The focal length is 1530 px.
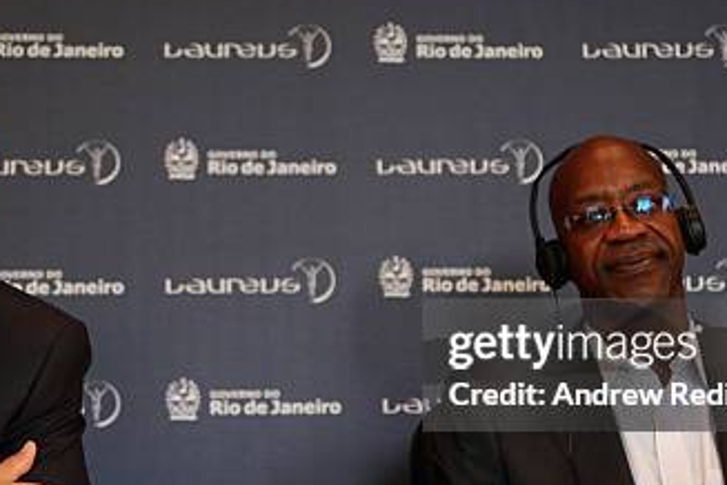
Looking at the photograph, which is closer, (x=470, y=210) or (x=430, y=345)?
(x=430, y=345)

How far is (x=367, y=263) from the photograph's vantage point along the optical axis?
4252mm

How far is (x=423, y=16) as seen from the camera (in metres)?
4.37

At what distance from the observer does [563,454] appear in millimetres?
3063

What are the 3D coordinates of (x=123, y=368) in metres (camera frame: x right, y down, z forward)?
(-0.65, 0.34, 4.15)

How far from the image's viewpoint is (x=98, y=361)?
4.13 metres

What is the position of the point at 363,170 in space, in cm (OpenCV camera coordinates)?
(0, -20, 429)

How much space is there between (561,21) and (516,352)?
2.23 metres

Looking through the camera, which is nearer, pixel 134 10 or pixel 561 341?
pixel 561 341

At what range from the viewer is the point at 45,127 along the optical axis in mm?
4211

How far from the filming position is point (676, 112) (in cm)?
439

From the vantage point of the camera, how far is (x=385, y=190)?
428 cm

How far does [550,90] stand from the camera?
4378 millimetres

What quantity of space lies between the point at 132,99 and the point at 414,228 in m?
0.87

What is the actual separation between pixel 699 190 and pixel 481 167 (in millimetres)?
618

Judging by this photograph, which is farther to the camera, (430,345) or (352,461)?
(352,461)

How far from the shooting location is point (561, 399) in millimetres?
2718

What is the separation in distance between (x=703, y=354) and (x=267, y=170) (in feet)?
5.59

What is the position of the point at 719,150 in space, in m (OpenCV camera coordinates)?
(1.01, -0.26, 4.39)

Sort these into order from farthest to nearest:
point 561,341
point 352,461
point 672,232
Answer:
point 352,461
point 672,232
point 561,341

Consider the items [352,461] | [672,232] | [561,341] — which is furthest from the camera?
[352,461]

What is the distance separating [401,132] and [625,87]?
664 millimetres

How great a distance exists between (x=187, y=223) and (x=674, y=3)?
1.55 meters
